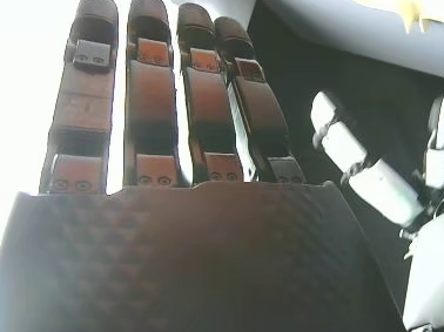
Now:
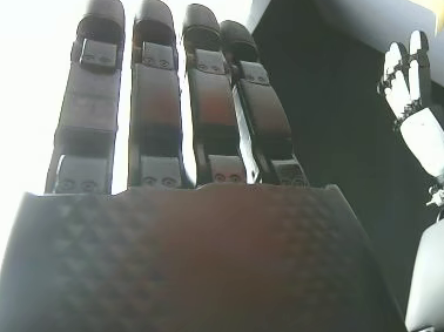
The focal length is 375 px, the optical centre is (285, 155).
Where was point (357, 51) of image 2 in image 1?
[339, 58]
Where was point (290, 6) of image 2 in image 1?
[266, 36]
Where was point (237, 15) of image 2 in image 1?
hidden
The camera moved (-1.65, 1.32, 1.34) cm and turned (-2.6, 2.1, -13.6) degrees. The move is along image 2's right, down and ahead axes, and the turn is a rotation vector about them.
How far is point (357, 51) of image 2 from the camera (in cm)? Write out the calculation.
In image 1: (339, 58)
Lens distortion: small
With the camera's turn undone = (339, 58) rotated by (2.6, -2.1, 13.6) degrees = (349, 54)
Disparity in x = 349 - 357 = -8 px, too small to triangulate
Estimated depth: about 90.1 cm
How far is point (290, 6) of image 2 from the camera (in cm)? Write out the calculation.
In image 1: (266, 36)
Lens distortion: small
With the camera's turn undone = (266, 36) rotated by (2.6, -2.1, 13.6) degrees = (283, 14)
Disparity in y = 14 - 6 = 8 px, too small to triangulate
Estimated depth: about 79.9 cm
